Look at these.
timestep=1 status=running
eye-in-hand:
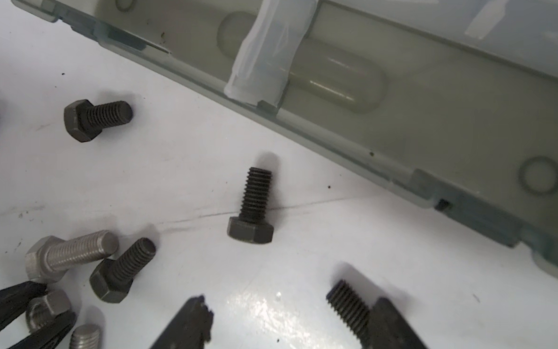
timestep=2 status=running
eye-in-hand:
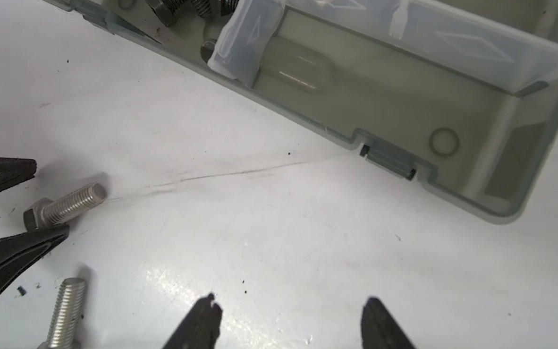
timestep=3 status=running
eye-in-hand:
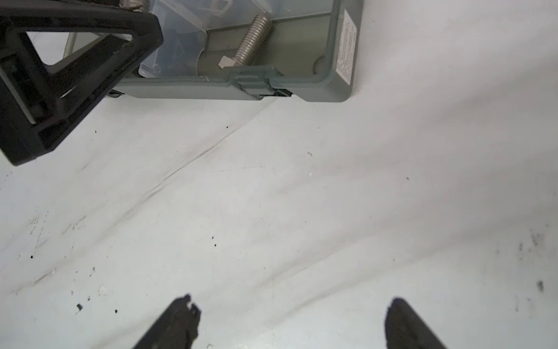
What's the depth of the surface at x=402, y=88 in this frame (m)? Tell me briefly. The surface at x=402, y=88 sits about 0.184 m away.
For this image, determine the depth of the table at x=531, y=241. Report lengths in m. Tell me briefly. The camera is 0.148 m from the table at x=531, y=241.
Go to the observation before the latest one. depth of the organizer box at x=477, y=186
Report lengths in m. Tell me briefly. Close to 0.169 m.
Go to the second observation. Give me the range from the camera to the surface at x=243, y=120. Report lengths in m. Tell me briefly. Approximately 0.209 m.
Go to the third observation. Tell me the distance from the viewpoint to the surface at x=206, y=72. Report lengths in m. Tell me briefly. Roughly 0.270 m from the viewpoint.
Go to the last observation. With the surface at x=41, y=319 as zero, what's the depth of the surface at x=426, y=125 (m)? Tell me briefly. -0.184 m.
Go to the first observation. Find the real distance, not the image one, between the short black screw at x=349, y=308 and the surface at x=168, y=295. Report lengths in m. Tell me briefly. Straight line: 0.108 m.
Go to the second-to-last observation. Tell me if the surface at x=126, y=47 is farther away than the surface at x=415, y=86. yep
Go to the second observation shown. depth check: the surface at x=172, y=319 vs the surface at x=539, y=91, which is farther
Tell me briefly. My answer is the surface at x=172, y=319.
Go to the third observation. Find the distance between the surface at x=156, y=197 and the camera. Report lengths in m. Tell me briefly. Estimated at 0.288 m.
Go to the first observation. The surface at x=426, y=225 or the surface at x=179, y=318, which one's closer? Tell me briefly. The nearer one is the surface at x=179, y=318.
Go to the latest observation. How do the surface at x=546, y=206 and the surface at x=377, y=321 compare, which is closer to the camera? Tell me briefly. Going with the surface at x=546, y=206.
